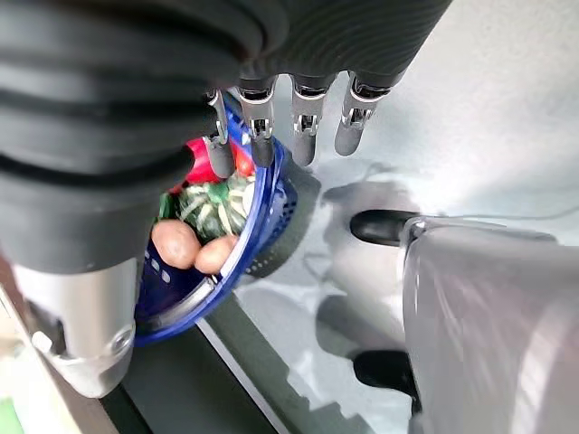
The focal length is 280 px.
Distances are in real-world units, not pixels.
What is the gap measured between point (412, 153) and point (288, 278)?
1.328 feet

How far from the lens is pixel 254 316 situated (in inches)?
29.61

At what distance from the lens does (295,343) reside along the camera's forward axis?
2.376ft

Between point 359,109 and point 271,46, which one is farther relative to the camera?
point 359,109

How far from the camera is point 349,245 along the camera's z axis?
67.7 centimetres

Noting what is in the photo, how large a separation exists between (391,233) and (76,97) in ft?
1.966

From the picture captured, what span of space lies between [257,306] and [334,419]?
325 millimetres

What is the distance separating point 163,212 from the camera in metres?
0.538

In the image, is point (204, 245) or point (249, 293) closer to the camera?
point (204, 245)

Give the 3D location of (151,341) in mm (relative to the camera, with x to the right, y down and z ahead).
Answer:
(-152, 138, 356)

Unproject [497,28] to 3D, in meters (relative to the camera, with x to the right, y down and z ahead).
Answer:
(0.445, -0.403, 0.571)

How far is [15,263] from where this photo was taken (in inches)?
2.00

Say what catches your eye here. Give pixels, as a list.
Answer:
- basket [263,221]

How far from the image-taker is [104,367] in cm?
7.1

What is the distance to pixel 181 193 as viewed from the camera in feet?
1.815

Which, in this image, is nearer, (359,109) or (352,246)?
(359,109)

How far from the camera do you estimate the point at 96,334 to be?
0.205 ft

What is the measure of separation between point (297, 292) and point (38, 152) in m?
0.705
